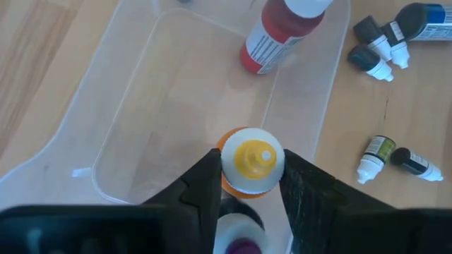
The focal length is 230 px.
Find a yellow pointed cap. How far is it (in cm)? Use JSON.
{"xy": [255, 156], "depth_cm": 8.9}
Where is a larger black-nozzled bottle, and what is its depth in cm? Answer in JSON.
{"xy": [422, 18], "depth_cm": 21.7}
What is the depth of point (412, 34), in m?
0.226
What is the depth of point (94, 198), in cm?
17.5
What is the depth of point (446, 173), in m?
0.234
